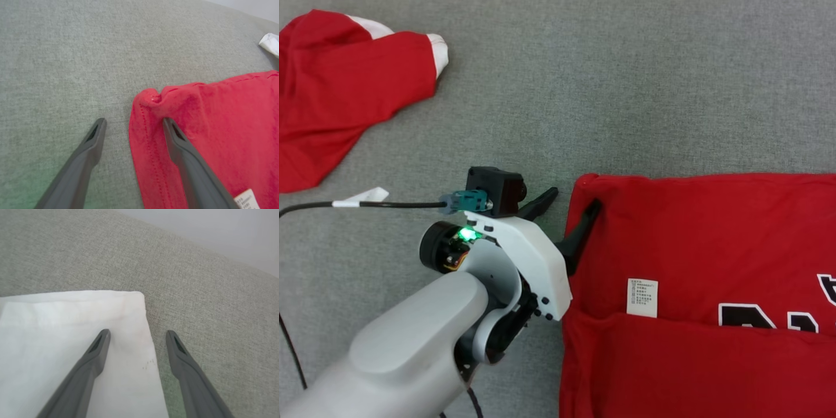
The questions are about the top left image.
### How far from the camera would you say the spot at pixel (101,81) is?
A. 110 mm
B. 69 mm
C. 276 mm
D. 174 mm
A

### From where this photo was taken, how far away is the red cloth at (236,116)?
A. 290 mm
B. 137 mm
B

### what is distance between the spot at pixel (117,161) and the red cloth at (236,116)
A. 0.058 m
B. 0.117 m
B

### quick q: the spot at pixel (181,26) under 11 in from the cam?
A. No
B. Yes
B

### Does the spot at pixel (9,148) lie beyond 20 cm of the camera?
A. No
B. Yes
A

